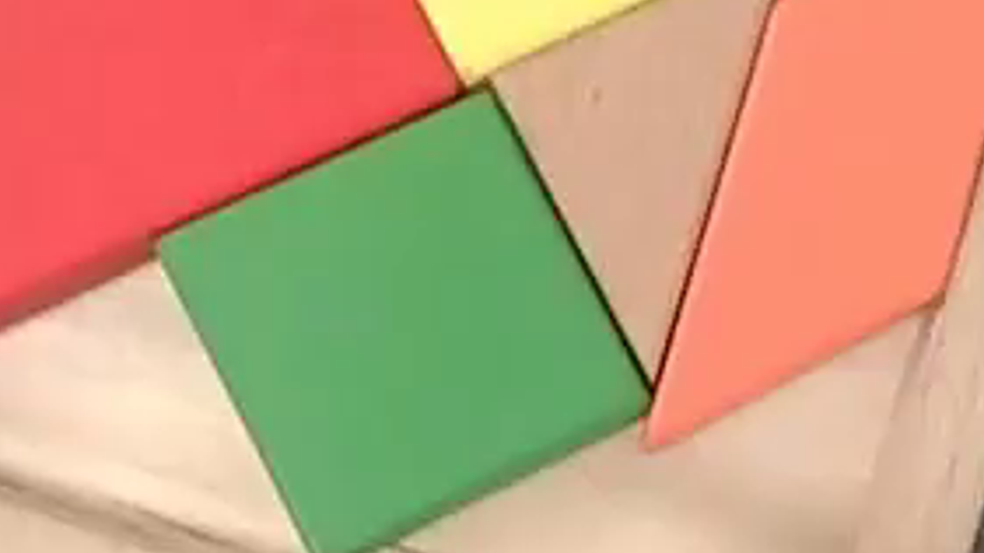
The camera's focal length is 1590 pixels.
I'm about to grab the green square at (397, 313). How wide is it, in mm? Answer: I'd put it at 37 mm.
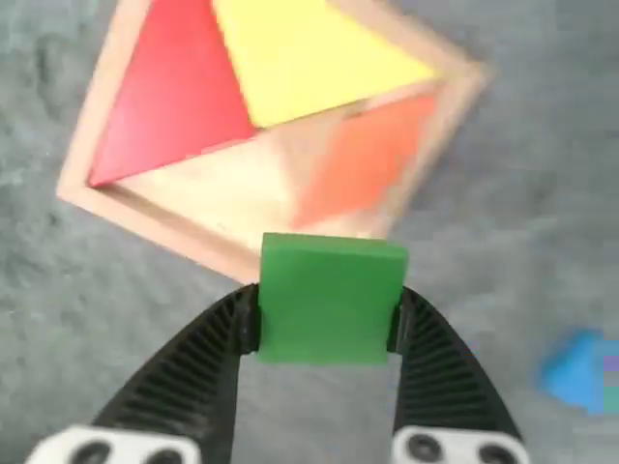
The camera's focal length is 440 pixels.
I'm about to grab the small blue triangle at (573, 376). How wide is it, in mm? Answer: I'd put it at 30 mm.
